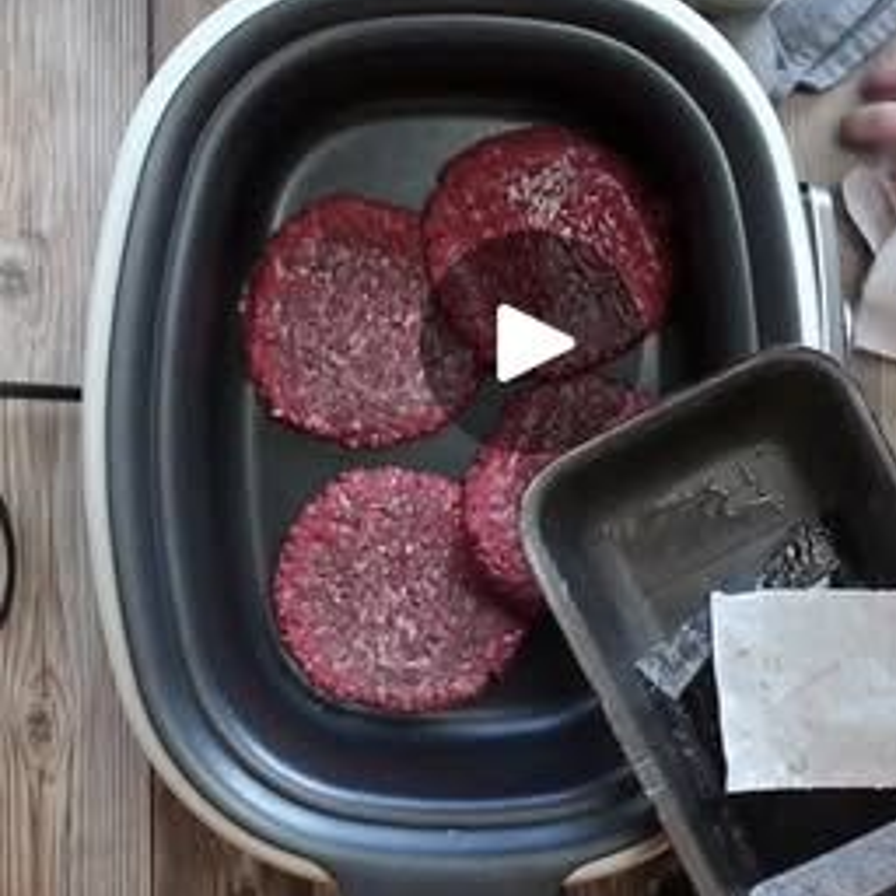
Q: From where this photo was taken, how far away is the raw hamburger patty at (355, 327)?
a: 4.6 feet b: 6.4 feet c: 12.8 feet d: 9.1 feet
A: a
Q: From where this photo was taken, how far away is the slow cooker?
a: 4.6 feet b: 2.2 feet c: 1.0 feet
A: a
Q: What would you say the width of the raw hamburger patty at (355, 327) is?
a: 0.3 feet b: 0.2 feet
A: a
